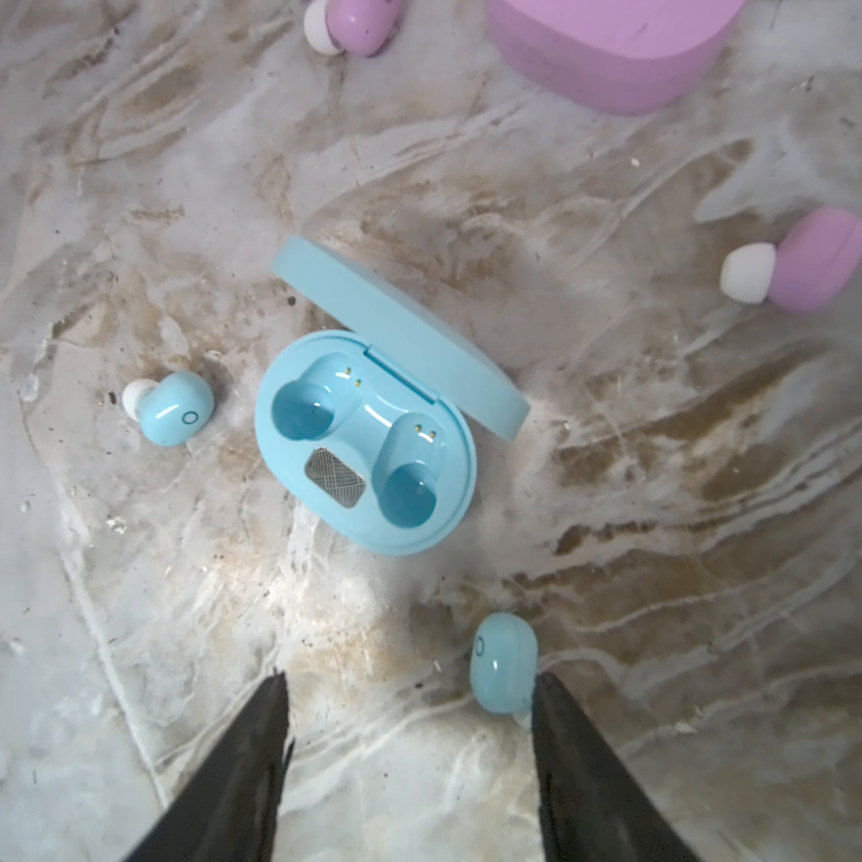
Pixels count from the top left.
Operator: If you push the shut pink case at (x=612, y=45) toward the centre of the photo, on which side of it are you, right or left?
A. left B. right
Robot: B
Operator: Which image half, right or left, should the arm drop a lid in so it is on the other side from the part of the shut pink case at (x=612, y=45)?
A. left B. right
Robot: A
